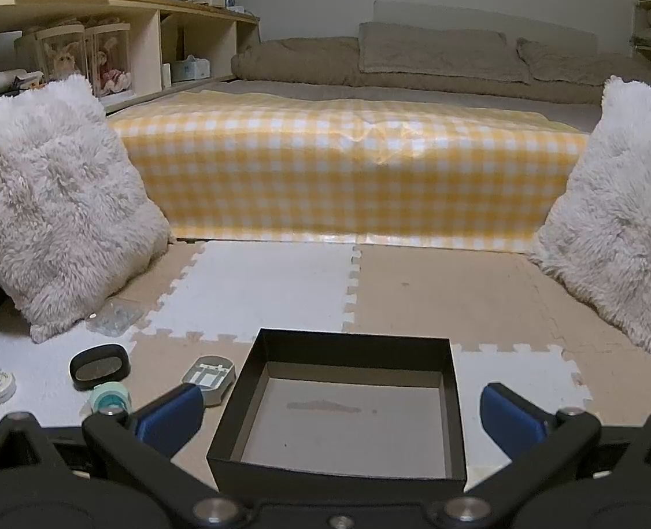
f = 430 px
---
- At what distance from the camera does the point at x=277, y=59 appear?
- The point at x=277, y=59 sits 1649mm from the camera.
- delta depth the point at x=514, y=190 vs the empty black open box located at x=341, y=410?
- The point at x=514, y=190 sits deeper in the scene than the empty black open box located at x=341, y=410, by 253mm.
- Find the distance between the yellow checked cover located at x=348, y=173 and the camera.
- The yellow checked cover located at x=348, y=173 lies at roughly 691mm from the camera.
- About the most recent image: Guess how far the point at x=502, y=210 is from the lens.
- Seen from the camera, the point at x=502, y=210 lies at a depth of 701mm.
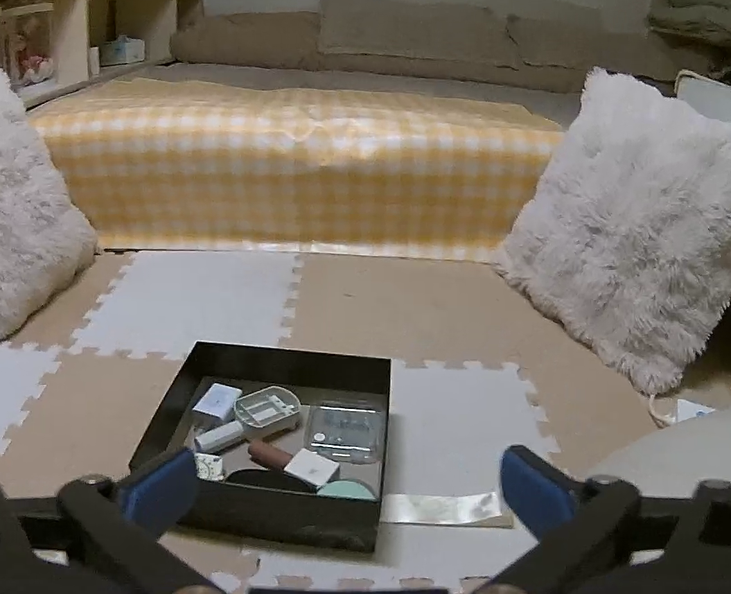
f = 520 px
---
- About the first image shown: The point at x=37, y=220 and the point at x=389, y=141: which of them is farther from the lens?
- Of the point at x=37, y=220 and the point at x=389, y=141, the camera is farther from the point at x=389, y=141.
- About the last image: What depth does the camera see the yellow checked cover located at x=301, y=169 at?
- The yellow checked cover located at x=301, y=169 lies at roughly 737mm from the camera.
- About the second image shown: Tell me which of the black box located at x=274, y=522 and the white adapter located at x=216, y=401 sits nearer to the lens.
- Weighing the black box located at x=274, y=522 against the white adapter located at x=216, y=401 for camera distance, the nearer is the black box.
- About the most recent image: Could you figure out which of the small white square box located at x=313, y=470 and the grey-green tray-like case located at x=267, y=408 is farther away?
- Between the grey-green tray-like case located at x=267, y=408 and the small white square box located at x=313, y=470, the one that lies farther from the camera is the grey-green tray-like case.
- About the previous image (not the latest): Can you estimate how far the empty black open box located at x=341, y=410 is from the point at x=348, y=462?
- Between the point at x=348, y=462 and the empty black open box located at x=341, y=410, the distance is 68mm.
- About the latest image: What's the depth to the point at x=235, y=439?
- In camera coordinates, the point at x=235, y=439 has a depth of 458mm.
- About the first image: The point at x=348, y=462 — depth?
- Measured from the camera, the point at x=348, y=462 is 360mm away.
